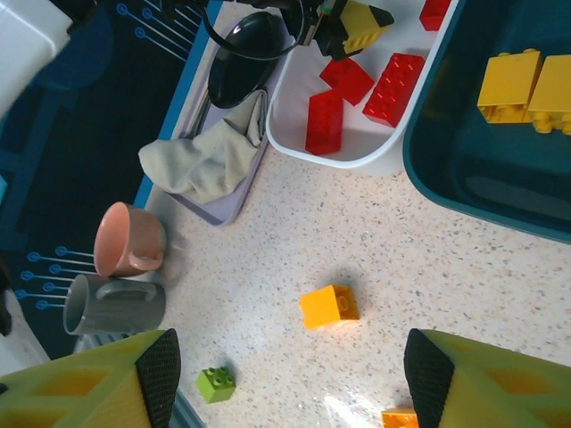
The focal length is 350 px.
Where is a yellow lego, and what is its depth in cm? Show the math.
Position in the image: (327, 307)
Endpoints: (303, 312), (353, 299)
Span in the image = √((353 - 303)² + (312 - 299)²) = 52 px
Physical span ≈ 4.7 cm
Depth = focal length · physical span / span in the image = 350 · 4.7 / 52 = 31.6 cm
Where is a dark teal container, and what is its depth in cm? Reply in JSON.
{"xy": [502, 174], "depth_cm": 26.3}
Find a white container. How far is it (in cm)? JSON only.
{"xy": [366, 143], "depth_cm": 35.4}
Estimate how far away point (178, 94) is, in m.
0.662
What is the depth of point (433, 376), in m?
0.077
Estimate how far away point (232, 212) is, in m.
0.456
